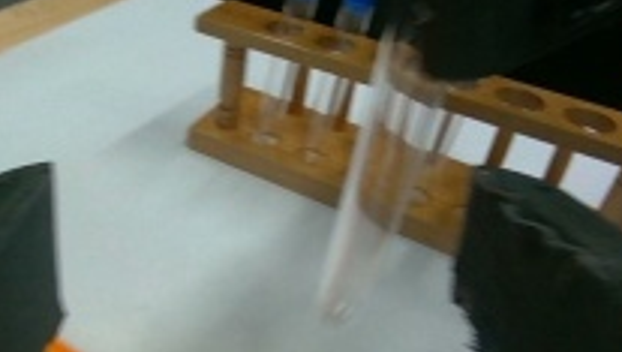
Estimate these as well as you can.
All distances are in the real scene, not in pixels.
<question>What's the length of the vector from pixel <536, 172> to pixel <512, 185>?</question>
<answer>13.8in</answer>
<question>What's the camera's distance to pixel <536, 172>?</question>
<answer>16.9in</answer>
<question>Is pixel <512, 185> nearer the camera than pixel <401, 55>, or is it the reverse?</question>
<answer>Pixel <512, 185></answer>
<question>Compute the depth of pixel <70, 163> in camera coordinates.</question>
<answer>14.3in</answer>
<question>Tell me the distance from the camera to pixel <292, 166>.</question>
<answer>14.7in</answer>
